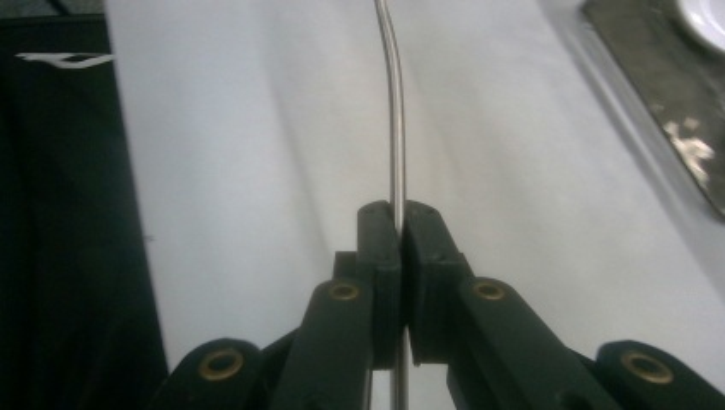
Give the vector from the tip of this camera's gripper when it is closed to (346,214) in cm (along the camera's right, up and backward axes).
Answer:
(-1.6, 0.3, -5.3)

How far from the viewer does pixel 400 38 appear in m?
0.202

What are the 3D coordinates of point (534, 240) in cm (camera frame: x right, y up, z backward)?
(8.0, -1.6, -17.2)

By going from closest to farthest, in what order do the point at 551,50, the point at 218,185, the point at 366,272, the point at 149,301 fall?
the point at 366,272
the point at 218,185
the point at 149,301
the point at 551,50

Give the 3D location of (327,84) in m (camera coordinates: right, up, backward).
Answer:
(-0.017, 0.061, -0.187)

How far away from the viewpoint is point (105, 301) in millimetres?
185

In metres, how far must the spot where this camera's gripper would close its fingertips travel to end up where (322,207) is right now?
0.059

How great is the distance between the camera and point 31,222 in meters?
0.198

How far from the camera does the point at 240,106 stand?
17.7 centimetres

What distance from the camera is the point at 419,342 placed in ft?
0.256

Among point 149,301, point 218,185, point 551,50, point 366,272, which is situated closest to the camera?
point 366,272

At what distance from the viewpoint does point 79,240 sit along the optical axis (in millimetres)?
201

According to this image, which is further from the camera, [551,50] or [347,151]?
[551,50]

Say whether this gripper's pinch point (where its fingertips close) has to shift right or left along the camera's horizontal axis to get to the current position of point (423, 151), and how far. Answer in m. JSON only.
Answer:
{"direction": "right", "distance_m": 0.021}

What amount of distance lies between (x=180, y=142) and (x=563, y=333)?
0.189m

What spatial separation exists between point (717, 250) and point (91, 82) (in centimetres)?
37.3

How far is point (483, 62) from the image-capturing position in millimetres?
203

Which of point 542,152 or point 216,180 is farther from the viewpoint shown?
point 542,152

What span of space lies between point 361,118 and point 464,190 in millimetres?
60

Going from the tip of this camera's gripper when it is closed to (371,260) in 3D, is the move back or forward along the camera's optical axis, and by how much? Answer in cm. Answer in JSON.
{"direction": "back", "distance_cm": 3.5}

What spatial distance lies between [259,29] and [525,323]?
19.0 cm

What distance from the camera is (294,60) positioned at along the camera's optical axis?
0.620ft

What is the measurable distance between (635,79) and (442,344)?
0.683ft

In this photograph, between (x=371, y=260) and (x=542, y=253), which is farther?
(x=542, y=253)

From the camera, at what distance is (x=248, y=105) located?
0.583ft

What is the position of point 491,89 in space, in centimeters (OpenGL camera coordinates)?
(6.9, 6.2, -19.8)

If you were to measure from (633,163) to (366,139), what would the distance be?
5.53 inches
